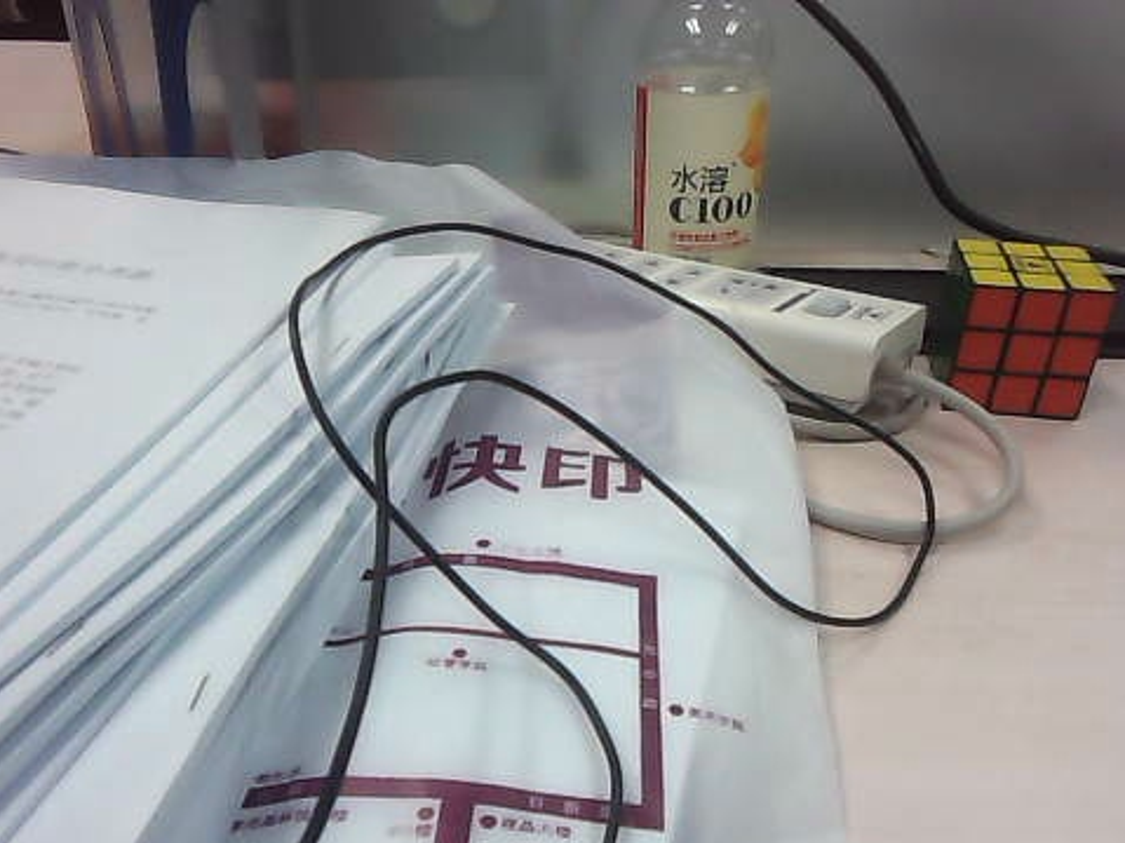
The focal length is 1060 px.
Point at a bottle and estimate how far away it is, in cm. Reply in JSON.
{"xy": [710, 48], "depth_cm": 49.2}
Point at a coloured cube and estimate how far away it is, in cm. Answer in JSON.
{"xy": [1027, 304], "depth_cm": 44.2}
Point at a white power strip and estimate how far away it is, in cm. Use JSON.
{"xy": [830, 339], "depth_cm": 43.3}
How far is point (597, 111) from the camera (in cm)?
60.5
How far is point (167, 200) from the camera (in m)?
0.42
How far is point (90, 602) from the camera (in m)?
0.23
